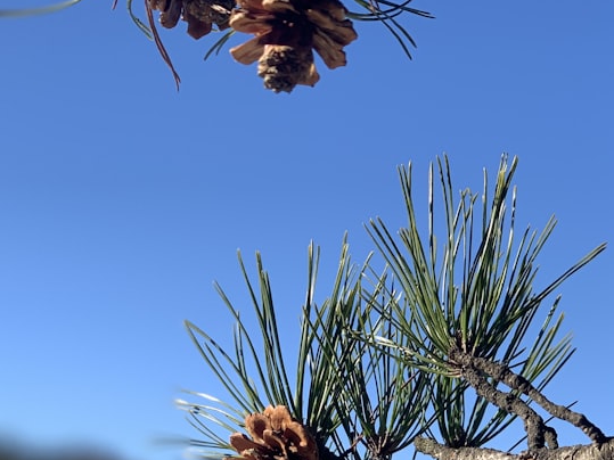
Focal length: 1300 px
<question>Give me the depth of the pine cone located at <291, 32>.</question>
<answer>approx. 51.6 cm</answer>
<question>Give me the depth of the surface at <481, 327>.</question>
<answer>approx. 52.0 cm</answer>
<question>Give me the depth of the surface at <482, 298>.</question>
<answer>approx. 52.1 cm</answer>
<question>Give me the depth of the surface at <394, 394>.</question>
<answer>approx. 55.3 cm</answer>
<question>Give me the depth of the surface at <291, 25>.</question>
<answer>approx. 51.6 cm</answer>
